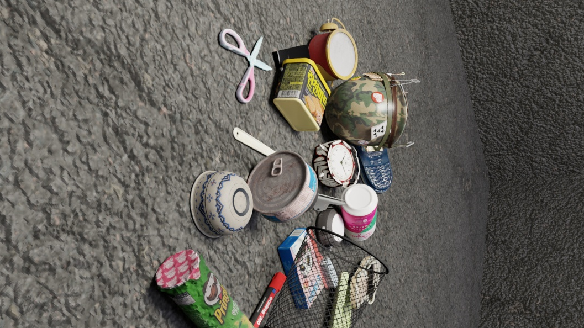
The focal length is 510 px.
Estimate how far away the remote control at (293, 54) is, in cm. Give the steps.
Edges: (273, 60), (308, 51)
True size across the view ≈ 8.1 cm
Size in pixels = √((308 - 273)² + (60 - 51)²) = 36 px
Depth = focal length × true size / size in pixels = 510 × 8.1 / 36 = 114.8 cm
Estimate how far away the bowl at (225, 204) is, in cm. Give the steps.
Edges: (215, 170), (215, 237)
True size across the view ≈ 11.2 cm
Size in pixels = 237 - 170 = 67 px
Depth = focal length × true size / size in pixels = 510 × 11.2 / 67 = 85.3 cm
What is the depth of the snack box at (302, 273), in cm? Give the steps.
Edges: (292, 231), (313, 302)
True size across the view ≈ 15.8 cm
Size in pixels = √((313 - 292)² + (302 - 231)²) = 74 px
Depth = focal length × true size / size in pixels = 510 × 15.8 / 74 = 108.9 cm
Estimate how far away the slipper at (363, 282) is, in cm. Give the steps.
Edges: (371, 256), (355, 308)
True size across the view ≈ 14.5 cm
Size in pixels = √((371 - 355)² + (308 - 256)²) = 54 px
Depth = focal length × true size / size in pixels = 510 × 14.5 / 54 = 136.9 cm
